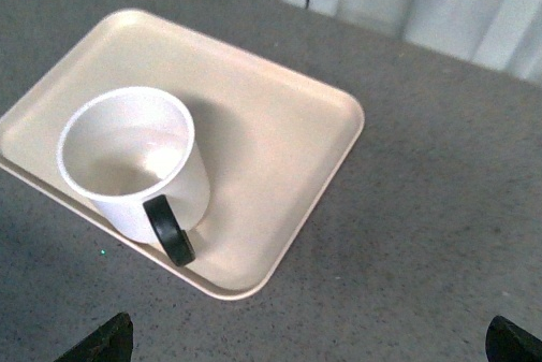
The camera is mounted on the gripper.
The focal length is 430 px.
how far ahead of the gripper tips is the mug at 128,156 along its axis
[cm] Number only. 27.0
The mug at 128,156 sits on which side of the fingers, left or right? left
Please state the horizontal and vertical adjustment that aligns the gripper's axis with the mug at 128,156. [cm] 13.4 to the left and 5.7 down
